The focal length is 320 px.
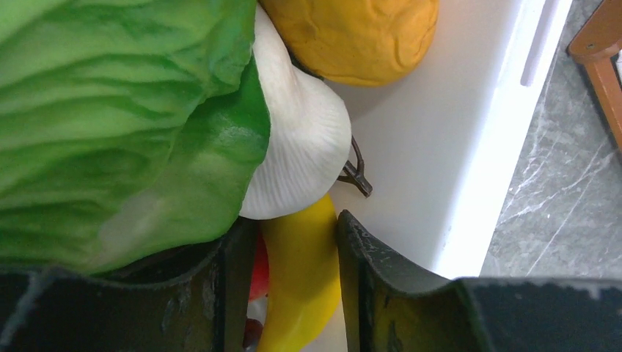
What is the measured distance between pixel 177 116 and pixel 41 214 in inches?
1.25

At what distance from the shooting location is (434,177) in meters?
0.11

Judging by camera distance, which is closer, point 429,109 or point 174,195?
point 174,195

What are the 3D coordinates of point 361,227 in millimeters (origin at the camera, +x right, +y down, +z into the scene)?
(19, 18, 115)

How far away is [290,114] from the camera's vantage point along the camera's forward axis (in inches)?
3.70

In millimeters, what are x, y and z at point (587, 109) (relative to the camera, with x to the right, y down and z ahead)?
(306, -75, 345)

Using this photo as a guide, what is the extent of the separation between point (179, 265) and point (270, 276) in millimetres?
61

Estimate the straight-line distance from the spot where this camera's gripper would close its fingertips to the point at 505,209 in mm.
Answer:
286

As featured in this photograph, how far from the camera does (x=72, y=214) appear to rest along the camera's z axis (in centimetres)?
6.4

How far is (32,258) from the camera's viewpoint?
0.06 m

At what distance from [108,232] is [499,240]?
37.9 centimetres

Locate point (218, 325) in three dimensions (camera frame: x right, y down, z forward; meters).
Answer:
(-0.025, 0.041, 0.086)

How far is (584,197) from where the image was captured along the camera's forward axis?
387mm

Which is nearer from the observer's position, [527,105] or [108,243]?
[108,243]

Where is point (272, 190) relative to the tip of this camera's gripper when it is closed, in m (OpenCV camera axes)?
(-0.006, -0.013, -0.047)

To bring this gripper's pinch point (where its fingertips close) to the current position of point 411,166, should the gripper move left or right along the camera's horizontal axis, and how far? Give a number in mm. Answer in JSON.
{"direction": "right", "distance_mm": 44}

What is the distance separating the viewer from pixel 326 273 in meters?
0.14

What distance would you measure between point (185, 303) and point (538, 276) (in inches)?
18.30

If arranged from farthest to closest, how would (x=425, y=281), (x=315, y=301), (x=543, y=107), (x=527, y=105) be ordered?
(x=543, y=107) → (x=315, y=301) → (x=527, y=105) → (x=425, y=281)

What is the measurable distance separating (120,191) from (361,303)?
0.203 feet

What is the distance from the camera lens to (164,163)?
7.4 cm

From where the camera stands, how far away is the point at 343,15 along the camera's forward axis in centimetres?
9.2

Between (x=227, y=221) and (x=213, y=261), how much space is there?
11mm

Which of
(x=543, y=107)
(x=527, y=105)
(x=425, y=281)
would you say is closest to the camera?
(x=425, y=281)

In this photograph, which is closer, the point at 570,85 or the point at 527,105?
the point at 527,105

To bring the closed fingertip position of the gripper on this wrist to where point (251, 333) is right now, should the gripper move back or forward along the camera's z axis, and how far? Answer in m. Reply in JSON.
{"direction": "forward", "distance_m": 0.033}

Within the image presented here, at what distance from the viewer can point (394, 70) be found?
4.12 inches
